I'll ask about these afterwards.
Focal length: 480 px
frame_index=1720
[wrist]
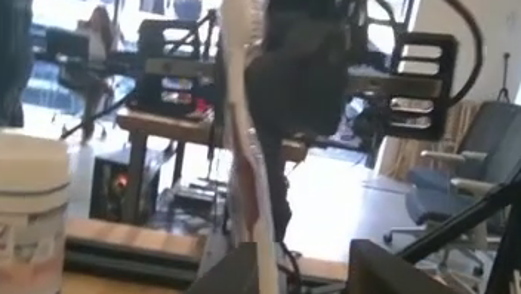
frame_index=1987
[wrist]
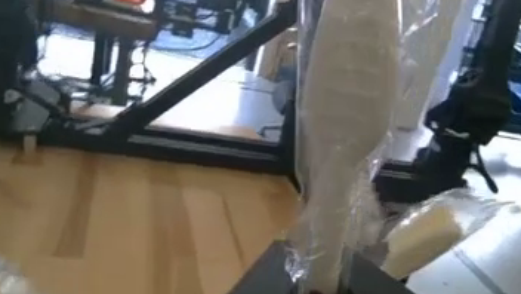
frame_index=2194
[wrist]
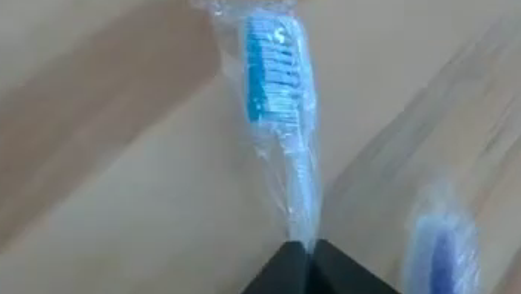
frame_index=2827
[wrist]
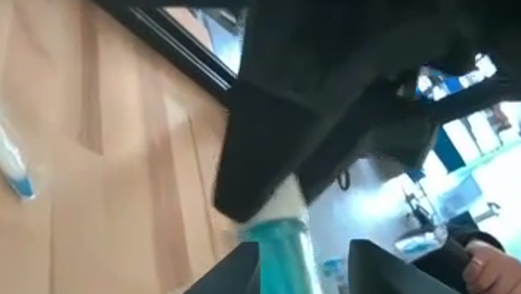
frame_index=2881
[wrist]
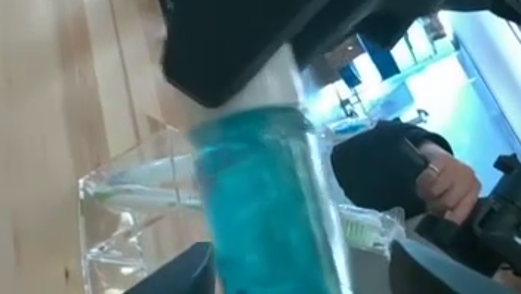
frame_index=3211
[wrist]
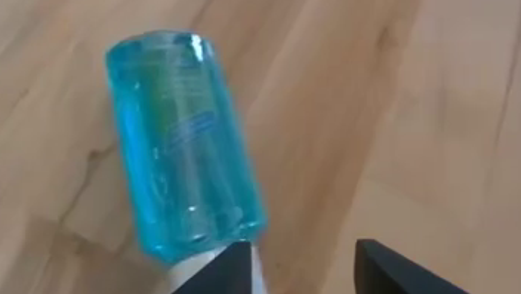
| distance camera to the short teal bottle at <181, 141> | 13.1cm |
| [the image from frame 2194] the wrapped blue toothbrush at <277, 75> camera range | 12.9cm |
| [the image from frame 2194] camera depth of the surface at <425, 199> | 13.6cm |
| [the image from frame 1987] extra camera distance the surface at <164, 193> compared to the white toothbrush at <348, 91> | 41.3cm |
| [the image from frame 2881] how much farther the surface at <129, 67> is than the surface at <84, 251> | 16.2cm |
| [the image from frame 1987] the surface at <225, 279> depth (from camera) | 38.1cm |
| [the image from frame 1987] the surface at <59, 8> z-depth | 165.8cm |
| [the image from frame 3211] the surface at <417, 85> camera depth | 18.4cm |
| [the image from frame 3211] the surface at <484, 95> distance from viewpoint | 18.8cm |
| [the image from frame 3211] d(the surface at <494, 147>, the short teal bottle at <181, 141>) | 11.8cm |
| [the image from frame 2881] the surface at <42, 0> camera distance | 38.4cm |
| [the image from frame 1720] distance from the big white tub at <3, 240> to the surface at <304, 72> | 31.3cm |
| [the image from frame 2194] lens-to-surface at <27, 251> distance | 11.5cm |
